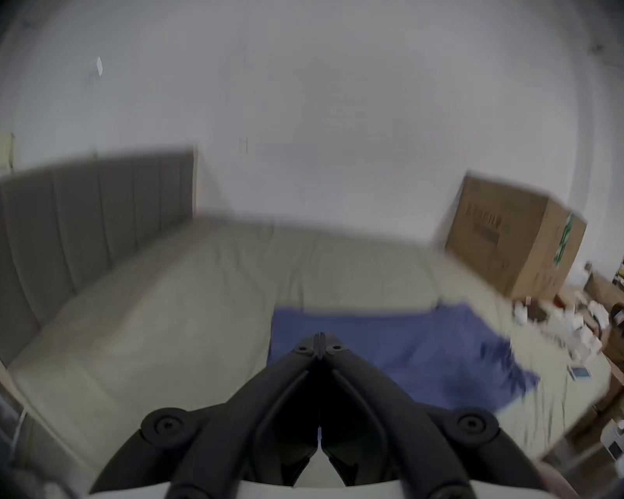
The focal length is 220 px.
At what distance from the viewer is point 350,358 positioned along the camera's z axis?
8.4cm

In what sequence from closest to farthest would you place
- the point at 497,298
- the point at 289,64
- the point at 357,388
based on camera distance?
the point at 357,388 → the point at 497,298 → the point at 289,64

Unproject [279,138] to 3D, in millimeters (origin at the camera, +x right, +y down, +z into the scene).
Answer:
(-165, -552, 1003)

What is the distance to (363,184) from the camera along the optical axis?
110.0cm

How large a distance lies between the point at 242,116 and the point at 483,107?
141.0cm

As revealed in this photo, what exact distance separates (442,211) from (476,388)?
1.07 meters

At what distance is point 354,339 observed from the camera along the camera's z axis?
460mm

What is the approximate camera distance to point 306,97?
0.92 meters

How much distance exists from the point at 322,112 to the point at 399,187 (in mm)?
565

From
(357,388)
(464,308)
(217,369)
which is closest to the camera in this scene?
(357,388)

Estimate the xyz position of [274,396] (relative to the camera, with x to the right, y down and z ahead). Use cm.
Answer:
(-1.3, 4.9, 6.3)

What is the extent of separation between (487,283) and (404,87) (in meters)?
1.08

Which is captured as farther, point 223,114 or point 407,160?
point 407,160

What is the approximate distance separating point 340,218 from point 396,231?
344 mm

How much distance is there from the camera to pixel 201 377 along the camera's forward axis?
0.31 m

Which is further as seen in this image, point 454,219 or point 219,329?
point 454,219

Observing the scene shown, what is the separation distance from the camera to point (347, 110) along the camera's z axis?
949 mm

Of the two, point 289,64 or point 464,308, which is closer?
point 464,308

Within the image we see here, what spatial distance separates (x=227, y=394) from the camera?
0.967ft

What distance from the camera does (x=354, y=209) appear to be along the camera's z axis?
115.4cm

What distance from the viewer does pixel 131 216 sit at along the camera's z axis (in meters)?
0.58

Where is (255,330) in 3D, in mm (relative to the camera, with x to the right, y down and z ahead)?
(-121, 173, 443)

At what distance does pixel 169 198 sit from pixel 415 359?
1.03 meters
